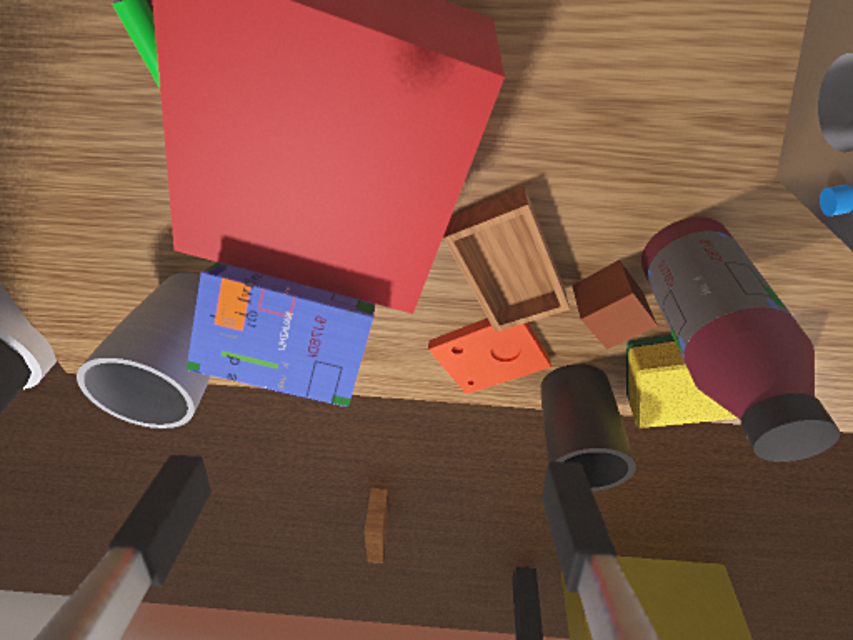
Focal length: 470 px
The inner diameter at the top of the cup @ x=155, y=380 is 58 mm.
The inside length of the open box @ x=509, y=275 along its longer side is 72 mm.
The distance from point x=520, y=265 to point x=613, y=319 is 65 mm.
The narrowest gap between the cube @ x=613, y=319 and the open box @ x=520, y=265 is 5 mm.
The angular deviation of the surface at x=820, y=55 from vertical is 0 degrees.
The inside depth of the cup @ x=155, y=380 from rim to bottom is 84 mm.
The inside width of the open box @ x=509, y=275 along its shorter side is 41 mm.
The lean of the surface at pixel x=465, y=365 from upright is 90 degrees.
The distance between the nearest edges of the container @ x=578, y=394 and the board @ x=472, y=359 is 13 mm.
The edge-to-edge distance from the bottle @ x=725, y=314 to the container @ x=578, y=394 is 83 mm.
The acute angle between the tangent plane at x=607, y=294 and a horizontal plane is 89 degrees.
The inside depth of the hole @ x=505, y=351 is 3 mm.
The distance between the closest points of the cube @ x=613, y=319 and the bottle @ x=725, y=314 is 7 mm.
